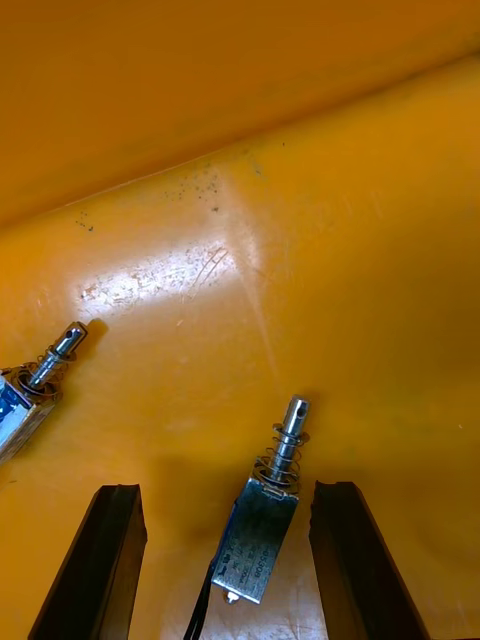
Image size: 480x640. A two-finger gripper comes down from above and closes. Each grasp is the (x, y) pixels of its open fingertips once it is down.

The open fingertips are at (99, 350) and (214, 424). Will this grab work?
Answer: No

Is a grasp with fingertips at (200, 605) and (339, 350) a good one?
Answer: Yes

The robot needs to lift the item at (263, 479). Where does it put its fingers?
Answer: [[211, 452], [339, 529]]

